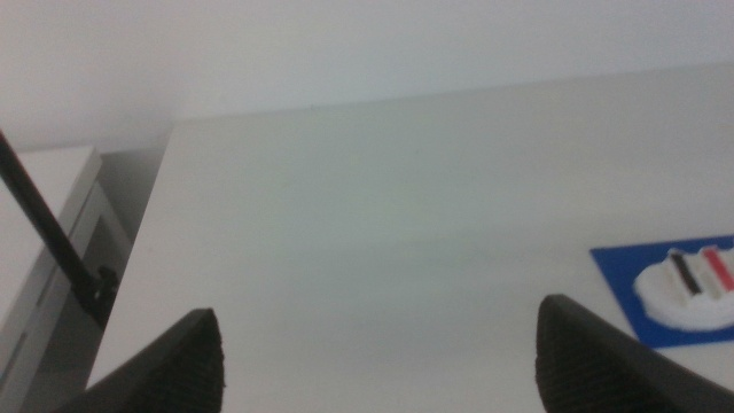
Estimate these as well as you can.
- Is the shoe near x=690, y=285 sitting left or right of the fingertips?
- Right
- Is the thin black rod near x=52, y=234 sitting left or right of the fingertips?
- Left
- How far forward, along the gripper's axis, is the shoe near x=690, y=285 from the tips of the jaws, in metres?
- 0.215 metres
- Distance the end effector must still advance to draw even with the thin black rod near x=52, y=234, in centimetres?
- 31.9 centimetres
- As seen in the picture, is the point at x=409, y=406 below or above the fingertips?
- Below
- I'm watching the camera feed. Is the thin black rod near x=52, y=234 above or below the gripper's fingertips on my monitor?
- Above
